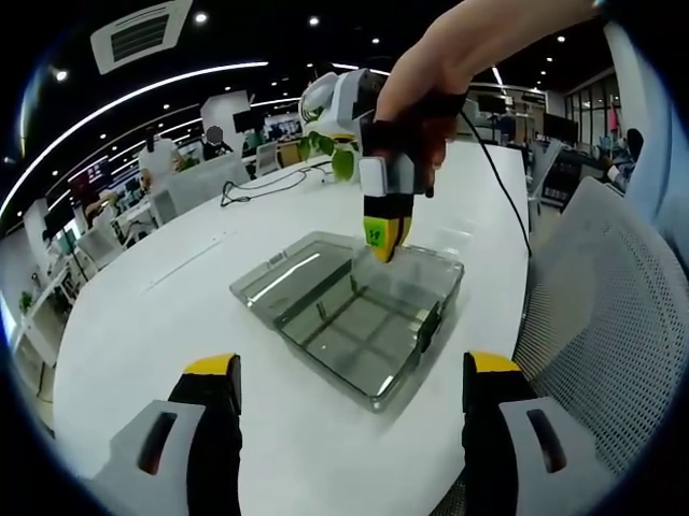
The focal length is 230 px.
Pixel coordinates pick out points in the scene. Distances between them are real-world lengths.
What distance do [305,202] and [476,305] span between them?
48.9cm

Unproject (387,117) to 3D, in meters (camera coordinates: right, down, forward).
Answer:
(0.028, -0.107, 0.148)

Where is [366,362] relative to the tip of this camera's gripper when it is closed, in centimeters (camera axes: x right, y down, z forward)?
(1.1, 3.7, 7.4)

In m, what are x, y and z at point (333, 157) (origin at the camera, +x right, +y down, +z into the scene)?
(-0.049, -0.290, 0.614)

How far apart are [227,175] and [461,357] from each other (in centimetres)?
125.9

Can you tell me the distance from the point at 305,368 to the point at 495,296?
0.224m

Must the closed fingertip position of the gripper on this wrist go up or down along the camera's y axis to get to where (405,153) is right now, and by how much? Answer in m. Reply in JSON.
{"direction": "up", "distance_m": 0.141}

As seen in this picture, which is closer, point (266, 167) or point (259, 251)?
point (259, 251)

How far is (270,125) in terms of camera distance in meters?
4.590

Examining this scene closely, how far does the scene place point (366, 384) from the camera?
0.561 ft

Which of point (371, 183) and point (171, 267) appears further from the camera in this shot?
point (171, 267)

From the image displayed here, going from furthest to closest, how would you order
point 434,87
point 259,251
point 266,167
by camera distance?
point 266,167, point 259,251, point 434,87

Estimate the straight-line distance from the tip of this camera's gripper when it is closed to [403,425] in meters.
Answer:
0.081

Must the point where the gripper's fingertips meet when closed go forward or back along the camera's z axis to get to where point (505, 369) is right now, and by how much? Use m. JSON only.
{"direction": "back", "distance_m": 0.038}

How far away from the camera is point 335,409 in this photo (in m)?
0.156

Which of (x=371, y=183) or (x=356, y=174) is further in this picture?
(x=356, y=174)

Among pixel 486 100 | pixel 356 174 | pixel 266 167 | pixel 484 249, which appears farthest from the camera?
pixel 486 100

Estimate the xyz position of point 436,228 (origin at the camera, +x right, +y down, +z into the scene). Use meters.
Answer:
(0.150, -0.051, 0.373)

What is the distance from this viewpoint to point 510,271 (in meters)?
0.253

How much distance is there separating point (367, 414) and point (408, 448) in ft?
0.147

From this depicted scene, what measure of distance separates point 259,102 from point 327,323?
6.029m

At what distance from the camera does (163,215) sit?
130.0 cm

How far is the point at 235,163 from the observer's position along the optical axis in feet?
3.492

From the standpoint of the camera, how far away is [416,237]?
358mm

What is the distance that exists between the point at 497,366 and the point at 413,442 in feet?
0.319

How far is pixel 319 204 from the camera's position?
0.550 m

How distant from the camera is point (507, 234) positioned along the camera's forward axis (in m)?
0.326
